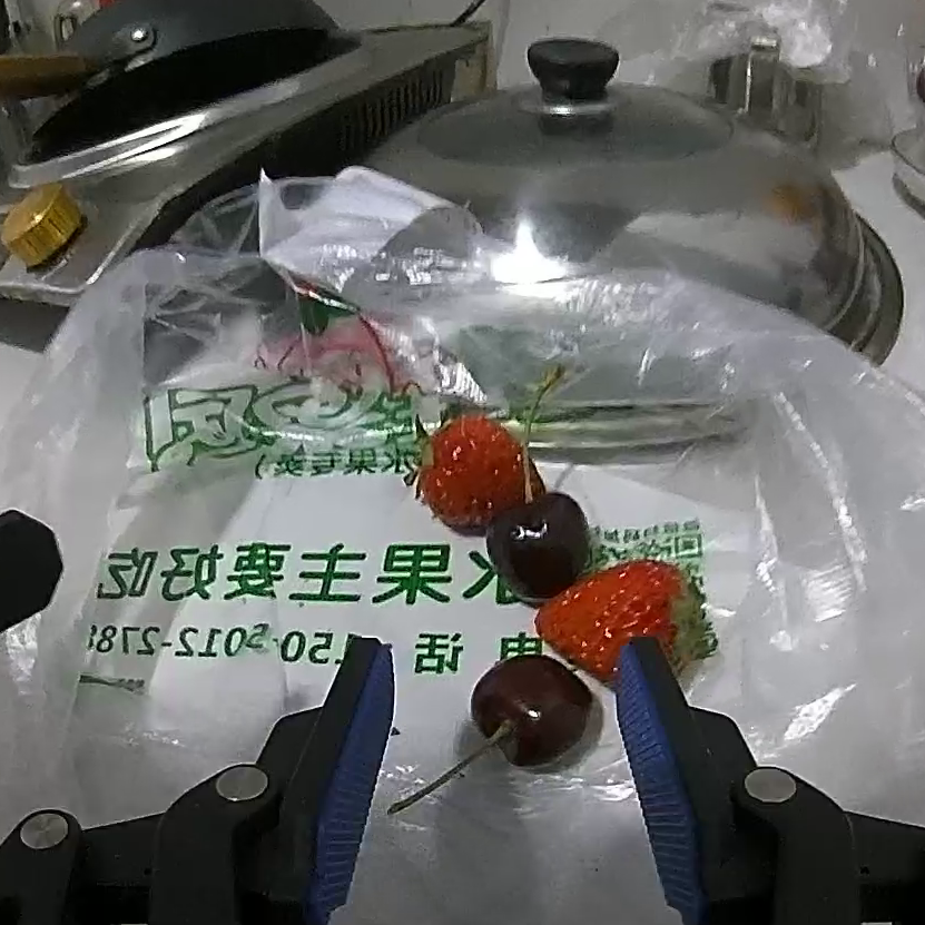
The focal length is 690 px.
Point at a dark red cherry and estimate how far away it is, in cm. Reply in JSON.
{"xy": [537, 710], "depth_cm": 14.6}
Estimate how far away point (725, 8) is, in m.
0.345
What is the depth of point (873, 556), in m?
0.138
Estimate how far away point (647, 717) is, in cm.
9.5
